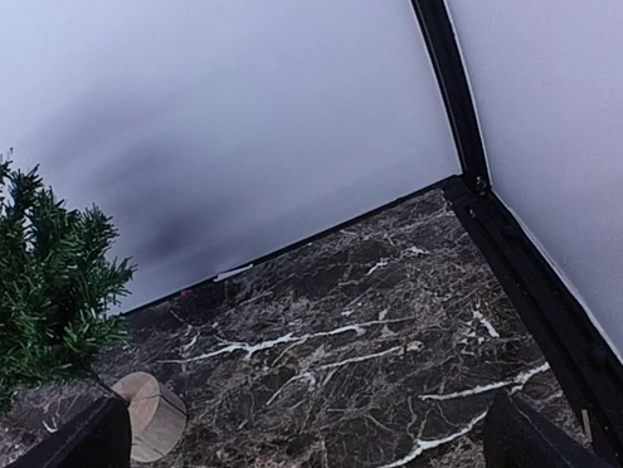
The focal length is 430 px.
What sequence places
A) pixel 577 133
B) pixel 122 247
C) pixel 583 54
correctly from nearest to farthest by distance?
pixel 583 54 → pixel 577 133 → pixel 122 247

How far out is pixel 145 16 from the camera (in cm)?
41.7

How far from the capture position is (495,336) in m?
0.368

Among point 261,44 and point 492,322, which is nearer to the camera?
point 492,322

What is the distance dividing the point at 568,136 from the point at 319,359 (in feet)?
1.041

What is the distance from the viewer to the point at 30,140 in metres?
0.479

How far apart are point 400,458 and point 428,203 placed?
32.4cm

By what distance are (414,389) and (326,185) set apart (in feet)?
0.989

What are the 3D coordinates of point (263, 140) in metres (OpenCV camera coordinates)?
(-0.059, -0.116, 0.526)

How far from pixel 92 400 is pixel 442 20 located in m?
0.661

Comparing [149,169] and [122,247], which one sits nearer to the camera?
[149,169]

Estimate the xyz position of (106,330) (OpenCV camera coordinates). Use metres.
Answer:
(-0.154, 0.074, 0.296)

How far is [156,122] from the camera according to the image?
0.493 m

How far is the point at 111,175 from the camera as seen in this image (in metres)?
0.526

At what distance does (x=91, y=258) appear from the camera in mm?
326

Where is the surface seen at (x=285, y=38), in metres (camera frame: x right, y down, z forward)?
(-0.030, -0.222, 0.455)

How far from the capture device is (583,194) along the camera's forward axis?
12.40 inches

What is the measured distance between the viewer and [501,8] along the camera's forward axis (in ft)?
1.005

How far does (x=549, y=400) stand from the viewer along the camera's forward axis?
299mm

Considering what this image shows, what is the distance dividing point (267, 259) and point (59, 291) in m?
0.328

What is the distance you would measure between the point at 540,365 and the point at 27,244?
0.430 m

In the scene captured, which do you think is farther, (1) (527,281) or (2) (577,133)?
(1) (527,281)

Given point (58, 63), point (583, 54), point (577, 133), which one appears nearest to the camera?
point (583, 54)
